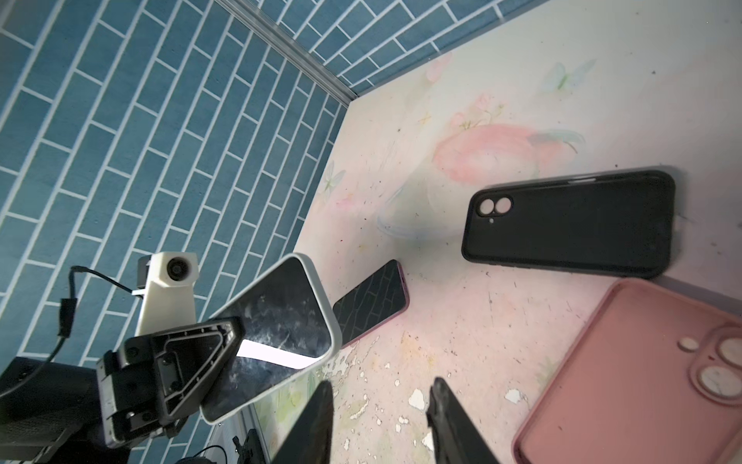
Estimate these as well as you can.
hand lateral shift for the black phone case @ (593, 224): 0.173 m to the right
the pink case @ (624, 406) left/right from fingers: 0.159 m to the right
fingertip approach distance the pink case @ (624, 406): 0.041 m
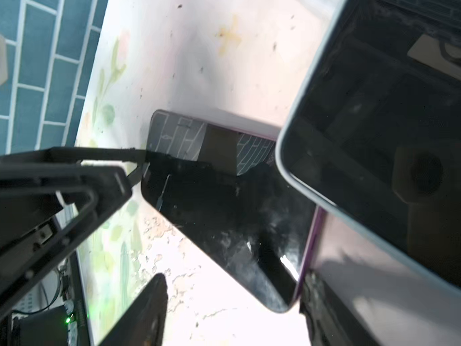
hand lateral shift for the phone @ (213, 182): 0.009 m to the left
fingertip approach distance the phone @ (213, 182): 0.053 m
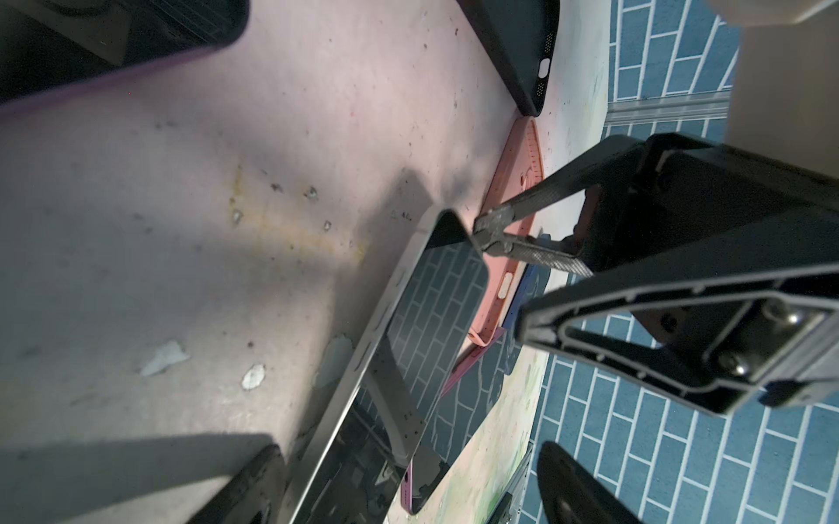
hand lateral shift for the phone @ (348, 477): 0.022 m to the left
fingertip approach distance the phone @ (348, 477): 0.009 m
